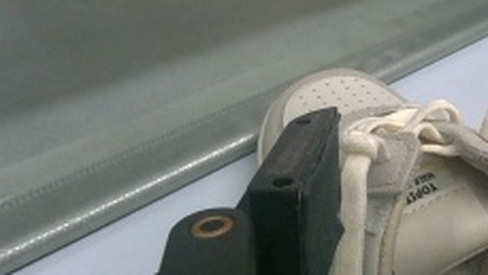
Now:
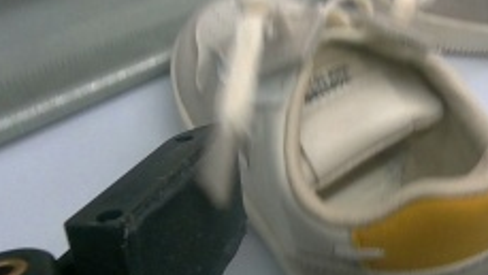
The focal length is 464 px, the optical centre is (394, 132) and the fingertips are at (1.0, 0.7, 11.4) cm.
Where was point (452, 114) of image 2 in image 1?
out of view
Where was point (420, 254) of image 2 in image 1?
out of view
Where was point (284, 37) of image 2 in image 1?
[384, 165]
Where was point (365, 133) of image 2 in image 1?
[451, 247]
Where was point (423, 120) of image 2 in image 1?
out of view
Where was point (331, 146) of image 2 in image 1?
[417, 257]
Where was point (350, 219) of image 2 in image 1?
out of view
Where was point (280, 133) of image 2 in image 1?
[376, 263]
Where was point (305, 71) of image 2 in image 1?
[402, 197]
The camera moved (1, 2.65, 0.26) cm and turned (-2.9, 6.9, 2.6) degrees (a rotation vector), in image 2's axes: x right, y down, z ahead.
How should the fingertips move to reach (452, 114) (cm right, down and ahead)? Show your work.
In image 1: out of view, so can't triangulate
Depth ≈ 13.6 cm
Right of the camera = (x − centre x) × depth / focal length = (452 − 394) × 13.6 / 464 = 1.7 cm
Down from the camera = (y − centre y) × depth / focal length = (114 − 132) × 13.6 / 464 = -0.5 cm
Offset = (right, down, depth) − fingertips = (1.7, -0.5, 13.6) − (1.0, 0.7, 11.4) = (0.7, -1.2, 2.2) cm
If I closed now, would that point be between the fingertips? no
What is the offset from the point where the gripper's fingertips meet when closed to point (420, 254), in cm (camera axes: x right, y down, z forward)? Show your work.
In image 1: out of view, so can't triangulate
Depth ≈ 10.0 cm
Right of the camera = (x − centre x) × depth / focal length = (420 − 394) × 10.0 / 464 = 0.6 cm
Down from the camera = (y − centre y) × depth / focal length = (254 − 132) × 10.0 / 464 = 2.6 cm
Offset = (right, down, depth) − fingertips = (0.6, 2.6, 10.0) − (1.0, 0.7, 11.4) = (-0.4, 1.9, -1.4) cm
If I closed now, would that point be between the fingertips? maybe
